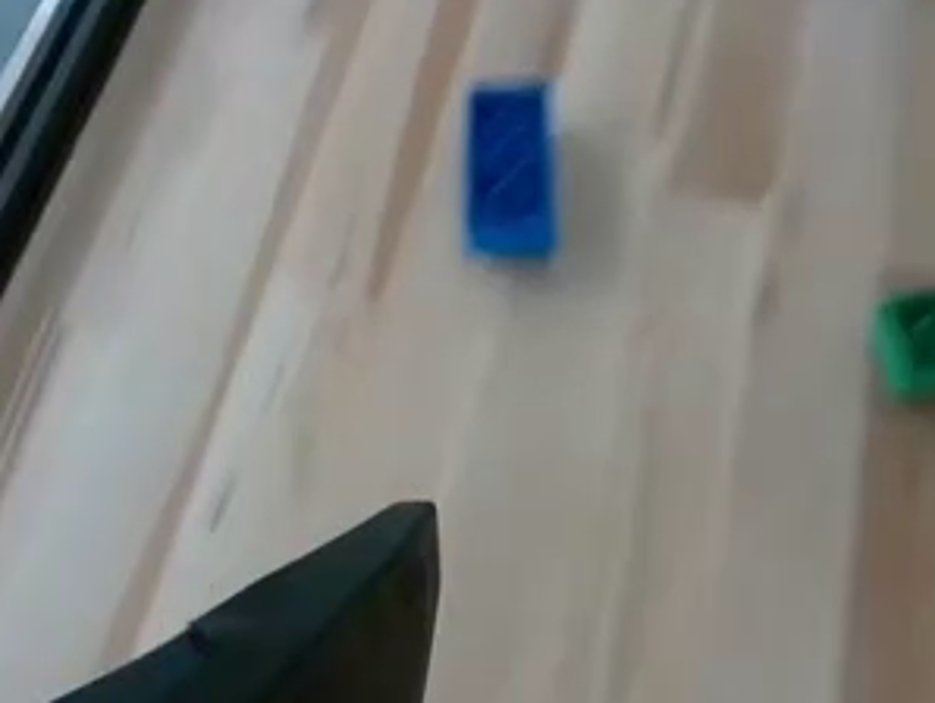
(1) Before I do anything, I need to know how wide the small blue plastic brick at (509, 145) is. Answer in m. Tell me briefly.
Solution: About 0.031m.
